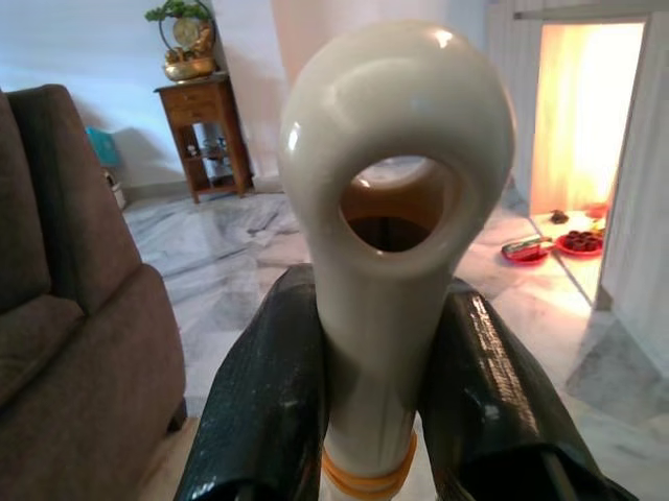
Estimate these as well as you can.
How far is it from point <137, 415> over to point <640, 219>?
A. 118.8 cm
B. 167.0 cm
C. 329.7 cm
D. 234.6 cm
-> A
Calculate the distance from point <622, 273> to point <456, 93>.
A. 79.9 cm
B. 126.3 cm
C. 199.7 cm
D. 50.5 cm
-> B
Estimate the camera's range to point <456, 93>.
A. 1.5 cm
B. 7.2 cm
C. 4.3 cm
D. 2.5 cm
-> B
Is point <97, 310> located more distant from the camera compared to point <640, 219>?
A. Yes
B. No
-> B
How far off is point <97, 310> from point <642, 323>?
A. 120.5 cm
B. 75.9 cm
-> A
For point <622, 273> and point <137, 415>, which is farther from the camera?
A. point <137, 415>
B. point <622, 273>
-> B
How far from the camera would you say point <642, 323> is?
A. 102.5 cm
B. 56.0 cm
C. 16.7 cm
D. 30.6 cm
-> A
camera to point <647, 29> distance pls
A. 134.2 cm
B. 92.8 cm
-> B
